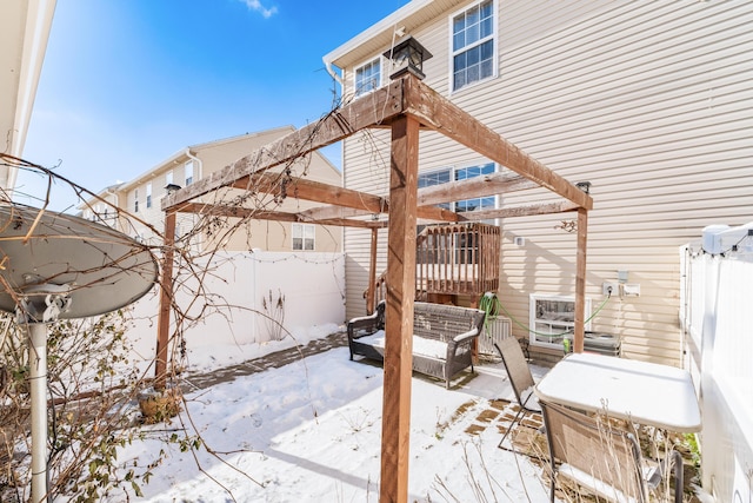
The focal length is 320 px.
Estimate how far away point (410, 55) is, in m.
1.57
